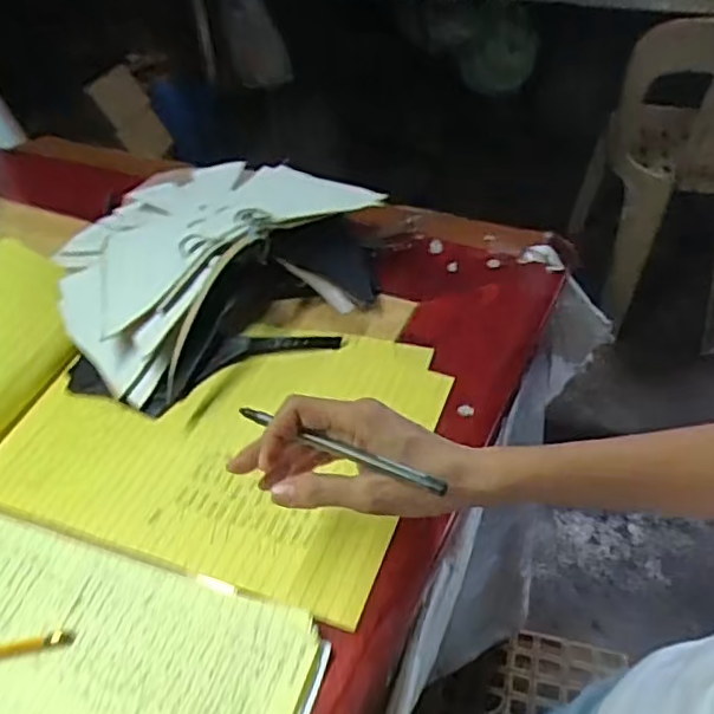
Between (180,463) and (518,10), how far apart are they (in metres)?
1.443

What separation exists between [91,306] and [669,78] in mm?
1205

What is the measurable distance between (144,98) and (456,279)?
1354 mm

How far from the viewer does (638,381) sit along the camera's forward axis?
61.56 inches

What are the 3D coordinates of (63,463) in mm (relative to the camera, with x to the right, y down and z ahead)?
(-229, 83, 546)

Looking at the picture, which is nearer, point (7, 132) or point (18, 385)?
point (18, 385)

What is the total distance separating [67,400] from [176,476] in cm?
13.2

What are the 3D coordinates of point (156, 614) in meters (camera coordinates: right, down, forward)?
(-0.127, 0.163, 0.443)

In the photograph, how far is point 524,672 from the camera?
3.512ft

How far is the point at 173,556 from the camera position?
1.552 feet

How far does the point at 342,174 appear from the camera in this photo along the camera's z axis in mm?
2137

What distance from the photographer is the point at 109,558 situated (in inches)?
18.35

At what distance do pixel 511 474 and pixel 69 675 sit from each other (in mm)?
289

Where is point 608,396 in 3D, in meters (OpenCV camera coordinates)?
(0.561, 0.088, 1.563)

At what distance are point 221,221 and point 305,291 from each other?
10.2 centimetres

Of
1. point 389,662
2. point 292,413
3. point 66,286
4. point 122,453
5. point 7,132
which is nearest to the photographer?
point 292,413

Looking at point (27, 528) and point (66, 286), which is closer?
point (27, 528)

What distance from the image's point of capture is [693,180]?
4.767ft

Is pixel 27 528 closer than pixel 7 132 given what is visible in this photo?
Yes

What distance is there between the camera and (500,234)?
0.733 metres

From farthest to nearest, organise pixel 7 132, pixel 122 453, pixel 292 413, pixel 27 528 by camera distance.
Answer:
pixel 7 132 → pixel 122 453 → pixel 27 528 → pixel 292 413

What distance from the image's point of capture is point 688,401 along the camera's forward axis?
1.572m

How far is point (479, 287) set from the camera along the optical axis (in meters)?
0.636
